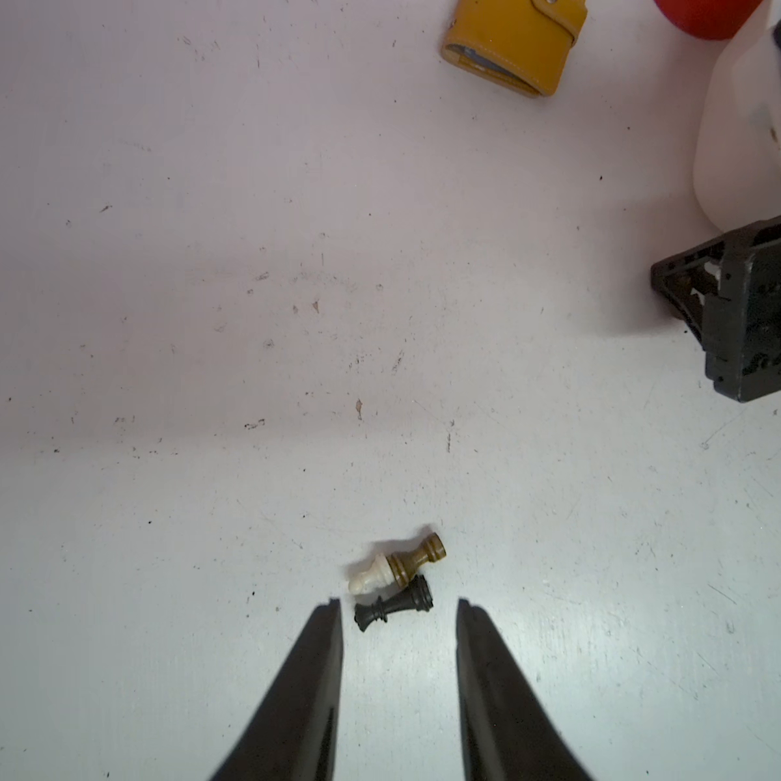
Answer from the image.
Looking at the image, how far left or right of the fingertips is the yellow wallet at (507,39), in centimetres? right by 7.1cm
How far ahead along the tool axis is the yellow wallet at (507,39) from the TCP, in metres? 0.276m
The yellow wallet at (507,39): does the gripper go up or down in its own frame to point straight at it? up
